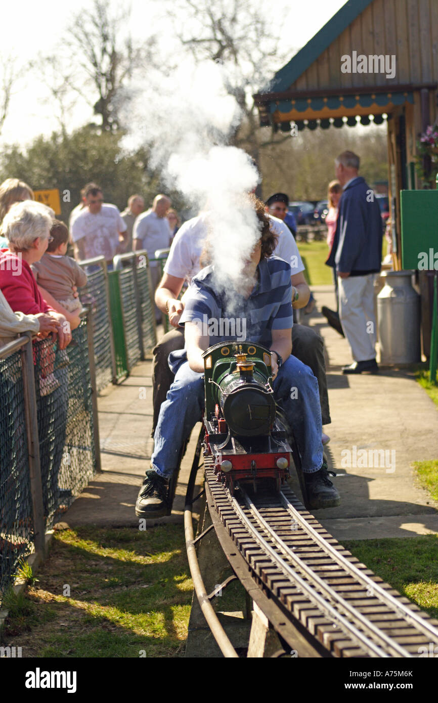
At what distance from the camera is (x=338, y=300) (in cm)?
1074

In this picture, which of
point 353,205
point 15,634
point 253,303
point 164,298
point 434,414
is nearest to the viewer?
point 15,634

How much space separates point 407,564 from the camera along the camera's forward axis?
179 inches

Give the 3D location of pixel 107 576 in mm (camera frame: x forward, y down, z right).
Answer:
(4855, 1341, -665)

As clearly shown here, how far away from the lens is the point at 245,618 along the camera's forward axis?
13.2ft

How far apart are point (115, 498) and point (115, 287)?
478 cm

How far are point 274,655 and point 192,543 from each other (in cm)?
127

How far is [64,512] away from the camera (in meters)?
5.82

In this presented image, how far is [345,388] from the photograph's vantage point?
8.97 m

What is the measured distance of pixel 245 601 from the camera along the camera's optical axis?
4.23m

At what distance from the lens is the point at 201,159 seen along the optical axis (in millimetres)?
5418

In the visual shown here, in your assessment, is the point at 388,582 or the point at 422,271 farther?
the point at 422,271

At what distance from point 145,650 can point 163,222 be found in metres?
10.7

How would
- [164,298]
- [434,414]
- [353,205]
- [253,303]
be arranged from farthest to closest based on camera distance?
[353,205]
[434,414]
[164,298]
[253,303]

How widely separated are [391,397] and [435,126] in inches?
127

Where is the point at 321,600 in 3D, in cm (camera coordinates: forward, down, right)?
(286, 87, 36)

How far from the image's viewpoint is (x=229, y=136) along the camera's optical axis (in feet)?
19.8

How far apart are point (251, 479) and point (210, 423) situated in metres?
0.46

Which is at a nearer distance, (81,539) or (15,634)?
(15,634)

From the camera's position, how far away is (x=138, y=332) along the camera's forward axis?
38.3 ft

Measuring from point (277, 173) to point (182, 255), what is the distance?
32.8 m

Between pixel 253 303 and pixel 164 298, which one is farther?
pixel 164 298

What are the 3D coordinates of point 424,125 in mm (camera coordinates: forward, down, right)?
(9672, -2689, 2443)
